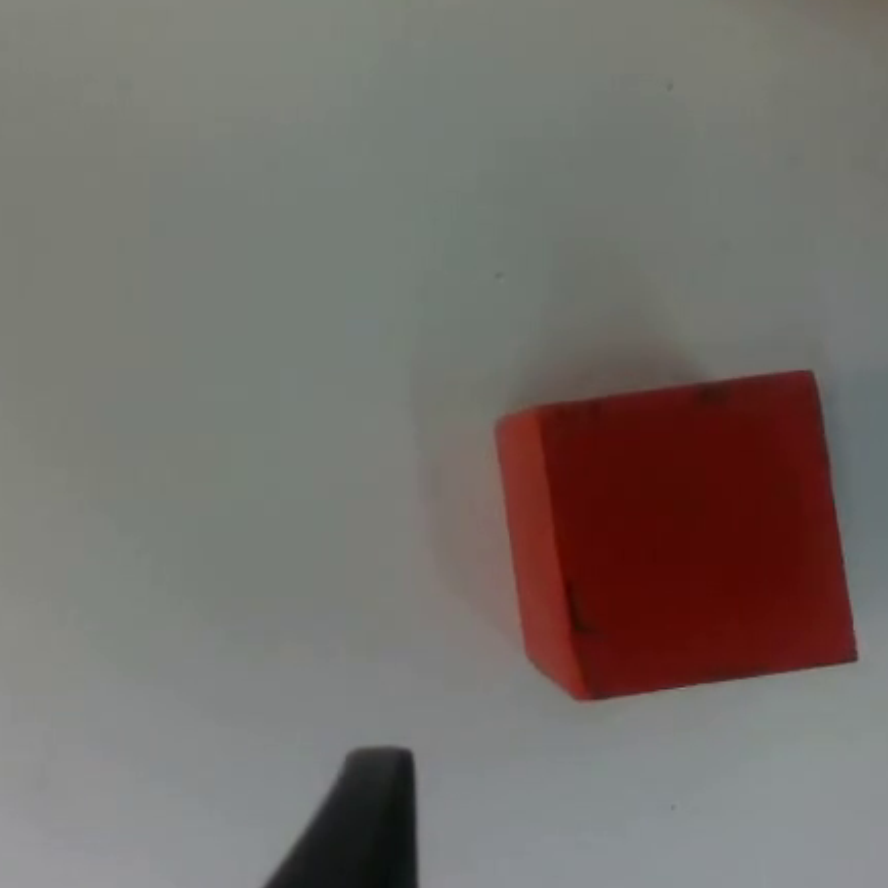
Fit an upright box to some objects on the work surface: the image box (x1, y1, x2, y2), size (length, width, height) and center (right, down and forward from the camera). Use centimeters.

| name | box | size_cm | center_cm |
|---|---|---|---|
| red cube | [497, 372, 857, 700] | [5.0, 4.8, 5.1] | [3.8, 1.6, 23.1] |

